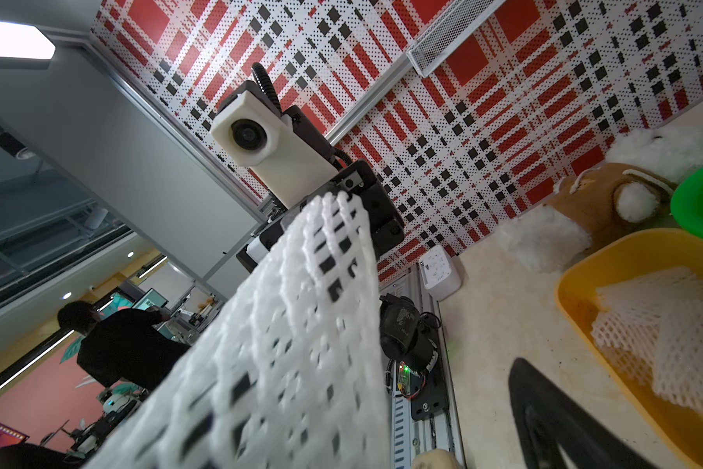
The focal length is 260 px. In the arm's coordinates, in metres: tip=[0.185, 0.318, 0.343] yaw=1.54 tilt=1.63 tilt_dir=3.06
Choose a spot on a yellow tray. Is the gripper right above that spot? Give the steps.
Yellow tray: at (653, 256)
Going straight down, the gripper lands: below the picture
Gap right in the picture ≈ 0.239 m
Gap up in the picture ≈ 0.242 m
Picture right, in the arm's axes = (cos(yaw), sin(yaw)) = (cos(1.54), sin(1.54)) = (0.031, 1.000)
Picture up, in the arm's axes = (-sin(yaw), cos(yaw)) = (-1.000, 0.031)
Move = gap right · picture right + gap up · picture up = 0.239 · (0.031, 1.000) + 0.242 · (-1.000, 0.031) = (-0.235, 0.247) m
Target = tip + move = (0.185, 0.318) + (-0.235, 0.247) = (-0.050, 0.565) m
Length of the move = √((-0.235)² + 0.247²) = 0.341 m
Lined up (within 0.02 m)? 0.341 ≥ 0.02, so no
